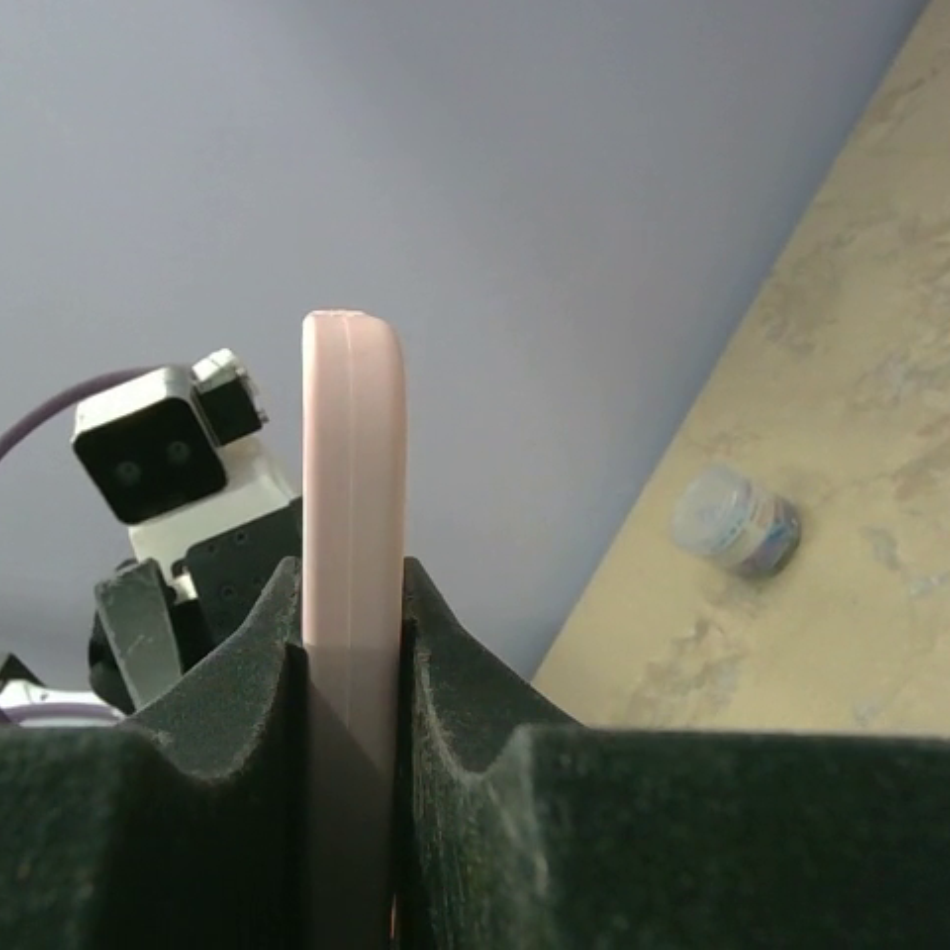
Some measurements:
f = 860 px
Could a parallel gripper set to 200 mm close around the small round container @ (733, 519)?
(A) Yes
(B) No
A
distance from camera to the pink phone case @ (355, 361)?
(A) 187 mm
(B) 681 mm
(C) 98 mm
(D) 357 mm
C
From this vantage point, how far off is the small round container @ (733, 519)?
(A) 3969 mm
(B) 2001 mm
(C) 509 mm
(D) 1009 mm
C
